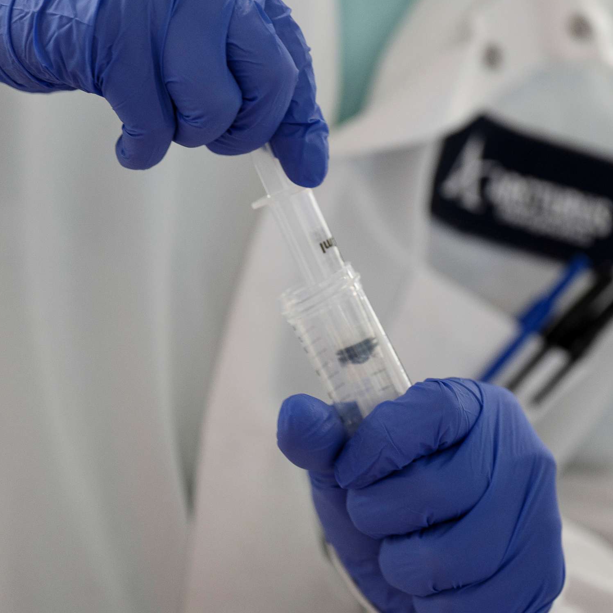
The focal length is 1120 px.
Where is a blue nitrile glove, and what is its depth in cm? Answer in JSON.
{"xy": [154, 38], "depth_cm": 38.3}
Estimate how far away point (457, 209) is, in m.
0.60
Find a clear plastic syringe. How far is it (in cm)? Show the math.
Position in the image: (329, 303)
Edges: (265, 146), (372, 409)
Size in pixels = sqrt((372 - 265)^2 + (409 - 146)^2) = 284 px
Real size ≈ 10.7 cm
Depth = focal length * real size / size in pixels = 1120 * 10.7 / 284 = 42.2 cm
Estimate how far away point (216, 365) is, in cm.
53.9
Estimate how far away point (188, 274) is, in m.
0.54
